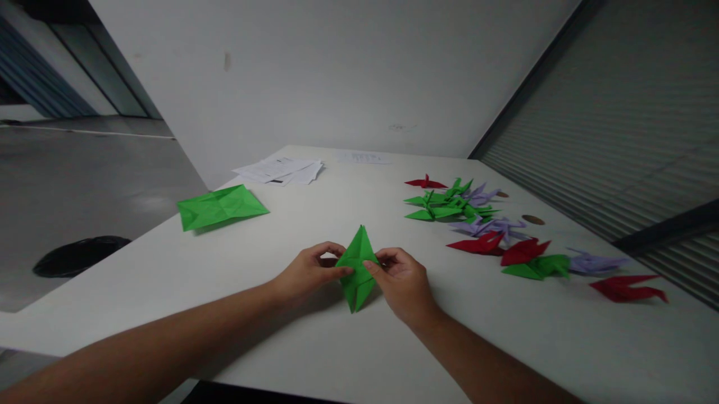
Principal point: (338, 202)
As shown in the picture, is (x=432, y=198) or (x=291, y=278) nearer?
(x=291, y=278)

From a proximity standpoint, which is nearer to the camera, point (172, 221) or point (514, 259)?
point (514, 259)

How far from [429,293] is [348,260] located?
0.127 meters

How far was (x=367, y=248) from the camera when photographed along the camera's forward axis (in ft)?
0.960

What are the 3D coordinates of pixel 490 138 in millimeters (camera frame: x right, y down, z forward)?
(862, -481, 1008)

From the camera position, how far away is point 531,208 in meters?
0.613

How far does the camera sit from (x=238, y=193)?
1.865 feet

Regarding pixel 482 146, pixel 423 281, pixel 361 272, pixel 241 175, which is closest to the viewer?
pixel 423 281

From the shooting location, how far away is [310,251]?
29.1 centimetres

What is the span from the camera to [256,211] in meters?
0.505

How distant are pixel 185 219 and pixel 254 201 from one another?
0.560 feet

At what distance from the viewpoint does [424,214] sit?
1.700 feet

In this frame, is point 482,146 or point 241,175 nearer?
point 241,175

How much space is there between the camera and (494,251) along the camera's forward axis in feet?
1.364

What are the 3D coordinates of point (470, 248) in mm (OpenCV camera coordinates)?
(307, 144, 415)

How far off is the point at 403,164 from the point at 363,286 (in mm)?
770

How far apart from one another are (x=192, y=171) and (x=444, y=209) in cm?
166.5

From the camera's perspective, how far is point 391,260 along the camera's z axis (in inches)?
12.39

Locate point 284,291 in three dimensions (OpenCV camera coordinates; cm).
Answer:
(-7.7, 16.8, 25.0)

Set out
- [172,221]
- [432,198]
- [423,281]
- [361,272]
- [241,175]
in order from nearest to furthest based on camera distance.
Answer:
[423,281]
[361,272]
[172,221]
[432,198]
[241,175]

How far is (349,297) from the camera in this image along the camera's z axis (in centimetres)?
29.2

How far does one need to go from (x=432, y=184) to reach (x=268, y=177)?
62.2cm

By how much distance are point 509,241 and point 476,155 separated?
2.961 feet
